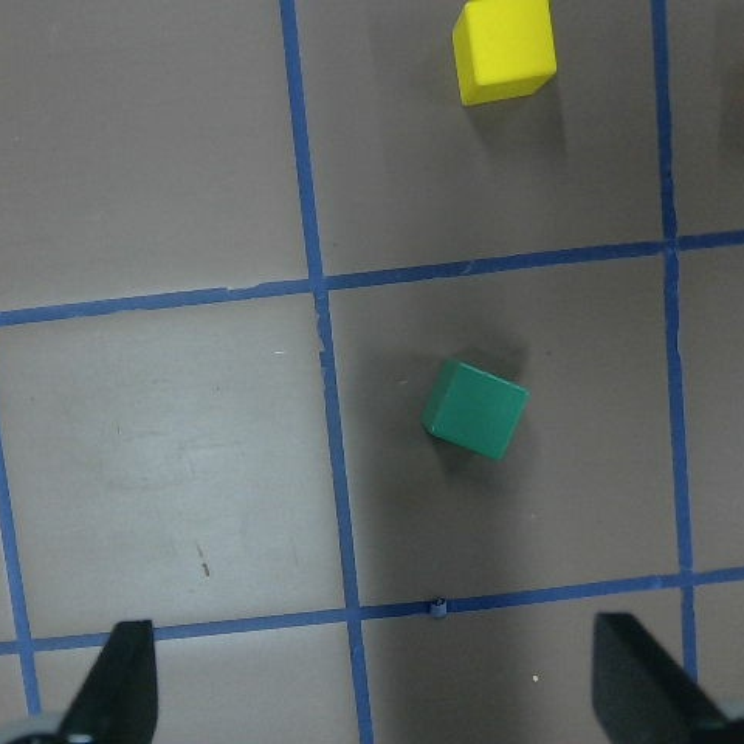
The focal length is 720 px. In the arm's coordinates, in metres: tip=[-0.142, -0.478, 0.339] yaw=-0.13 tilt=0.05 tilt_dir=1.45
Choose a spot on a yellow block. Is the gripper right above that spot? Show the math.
Yellow block: pixel (502, 37)
Where the gripper would land: (335, 426)
Offset right in the picture ≈ 0.104 m
Offset up in the picture ≈ 0.238 m
Picture right, in the arm's axes = (cos(yaw), sin(yaw)) = (cos(-0.13), sin(-0.13)) = (0.992, -0.130)
Picture up, in the arm's axes = (-sin(yaw), cos(yaw)) = (0.130, 0.992)
Move = offset right × picture right + offset up × picture up = 0.104 × (0.992, -0.130) + 0.238 × (0.130, 0.992) = (0.134, 0.223) m
Target = tip + move = (-0.142, -0.478) + (0.134, 0.223) = (-0.008, -0.255) m
Distance to move = √(0.134² + 0.223²) = 0.260 m
Lined up (within 0.02 m)? 0.260 ≥ 0.02, so no
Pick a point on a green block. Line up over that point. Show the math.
Green block: pixel (475, 409)
Where the gripper would land: (335, 426)
Offset right in the picture ≈ 0.087 m
Offset up in the picture ≈ 0.015 m
Picture right, in the arm's axes = (cos(yaw), sin(yaw)) = (cos(-0.13), sin(-0.13)) = (0.992, -0.130)
Picture up, in the arm's axes = (-sin(yaw), cos(yaw)) = (0.130, 0.992)
Move = offset right × picture right + offset up × picture up = 0.087 × (0.992, -0.130) + 0.015 × (0.130, 0.992) = (0.088, 0.004) m
Target = tip + move = (-0.142, -0.478) + (0.088, 0.004) = (-0.054, -0.474) m
Distance to move = √(0.088² + 0.004²) = 0.088 m
Lined up to begin with (within 0.02 m)? 0.088 ≥ 0.02, so no
